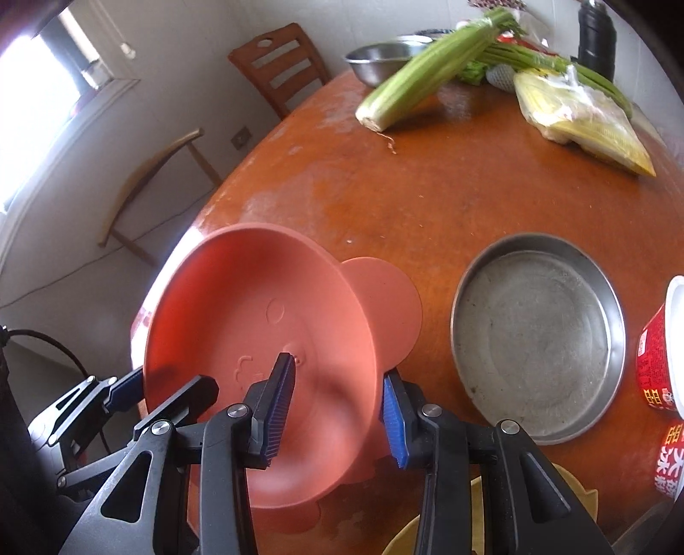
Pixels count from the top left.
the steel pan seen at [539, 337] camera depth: 135 millimetres
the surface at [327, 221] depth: 228 millimetres
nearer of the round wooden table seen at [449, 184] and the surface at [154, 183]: the round wooden table seen at [449, 184]
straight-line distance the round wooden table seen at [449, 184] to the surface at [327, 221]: 117 millimetres
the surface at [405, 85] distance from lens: 220 millimetres
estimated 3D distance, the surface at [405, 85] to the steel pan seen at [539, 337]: 280 millimetres
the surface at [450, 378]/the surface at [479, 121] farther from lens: the surface at [479, 121]
